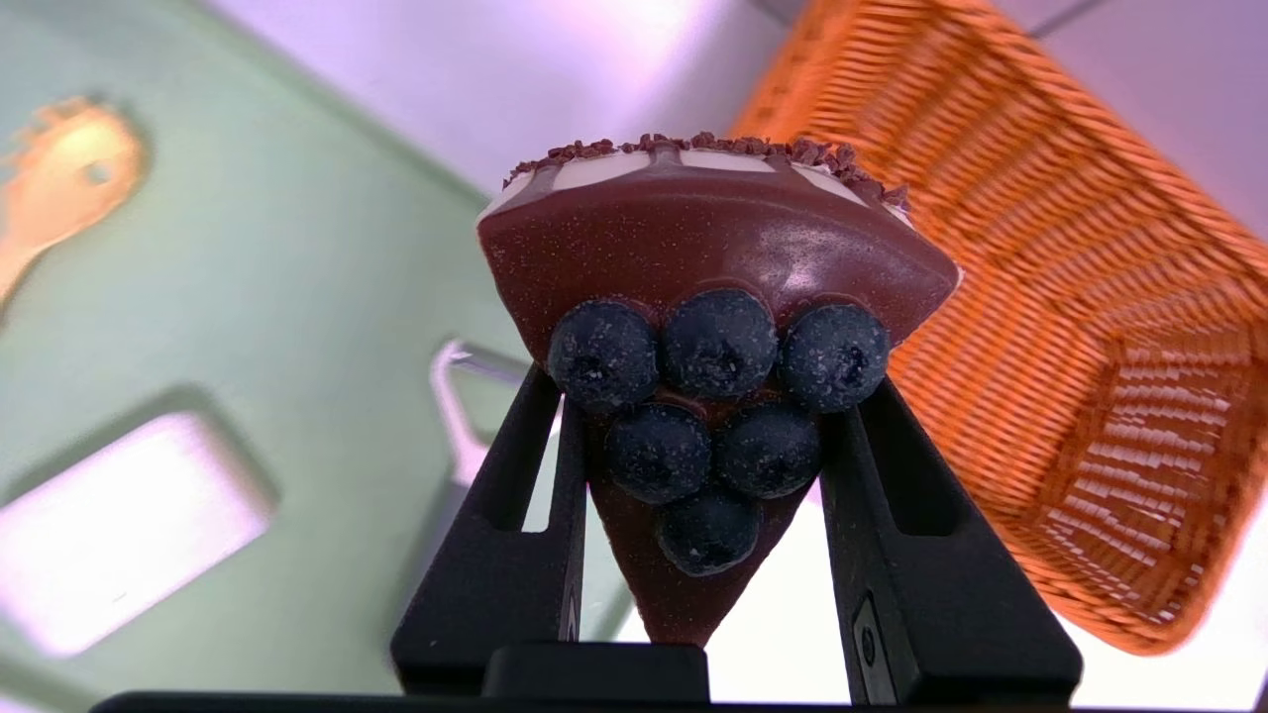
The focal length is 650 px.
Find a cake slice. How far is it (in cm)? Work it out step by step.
Position in the image: (719, 273)
Edges: (589, 414), (947, 257)
Span in the image = √((947 − 589)² + (414 − 257)²) = 391 px
Physical span ≈ 5.2 cm
Depth = focal length × physical span ÷ span in the image = 650 × 5.2 ÷ 391 = 8.6 cm
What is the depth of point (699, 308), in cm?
8.0
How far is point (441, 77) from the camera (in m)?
0.30
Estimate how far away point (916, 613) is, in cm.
6.1
